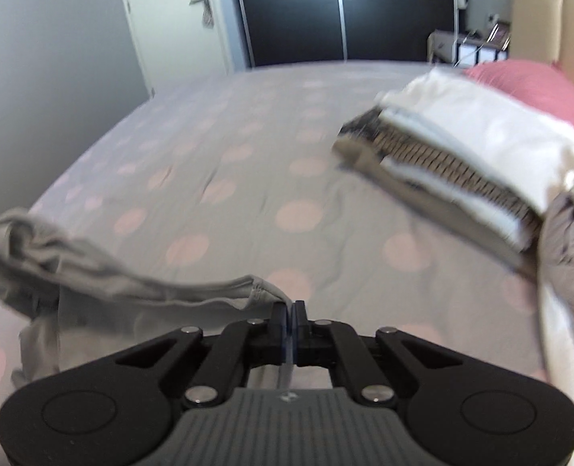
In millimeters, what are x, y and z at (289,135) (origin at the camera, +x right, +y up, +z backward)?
(5, 241, -722)

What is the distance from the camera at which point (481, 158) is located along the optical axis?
1.069 feet

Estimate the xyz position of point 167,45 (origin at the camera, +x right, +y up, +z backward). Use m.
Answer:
(-1.020, 1.594, -2.049)

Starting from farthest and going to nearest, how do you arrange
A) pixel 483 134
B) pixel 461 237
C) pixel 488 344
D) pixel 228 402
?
pixel 461 237 → pixel 483 134 → pixel 488 344 → pixel 228 402

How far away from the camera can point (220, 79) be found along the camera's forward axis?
1.336 m

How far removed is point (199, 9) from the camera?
1.822 m

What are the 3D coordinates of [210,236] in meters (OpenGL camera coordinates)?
(-0.124, -0.005, -0.480)

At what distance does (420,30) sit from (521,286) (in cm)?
229.6

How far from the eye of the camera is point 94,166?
822mm

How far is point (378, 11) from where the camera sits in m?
1.744

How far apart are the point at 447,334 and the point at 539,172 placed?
9.57 inches

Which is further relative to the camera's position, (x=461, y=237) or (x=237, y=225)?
(x=237, y=225)

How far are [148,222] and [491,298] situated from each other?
0.582 m

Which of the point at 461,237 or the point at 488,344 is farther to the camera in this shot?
the point at 461,237

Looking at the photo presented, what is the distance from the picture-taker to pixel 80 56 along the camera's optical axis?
148.9 cm

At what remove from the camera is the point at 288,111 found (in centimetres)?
85.3

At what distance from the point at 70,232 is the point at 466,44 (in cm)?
192.5

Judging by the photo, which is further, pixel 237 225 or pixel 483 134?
pixel 237 225

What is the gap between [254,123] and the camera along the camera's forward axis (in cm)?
81.6

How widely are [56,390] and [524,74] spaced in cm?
121.3

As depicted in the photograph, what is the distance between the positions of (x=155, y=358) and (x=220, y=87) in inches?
52.55

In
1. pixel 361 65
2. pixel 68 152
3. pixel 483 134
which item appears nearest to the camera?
pixel 483 134

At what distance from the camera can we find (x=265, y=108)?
0.896 m
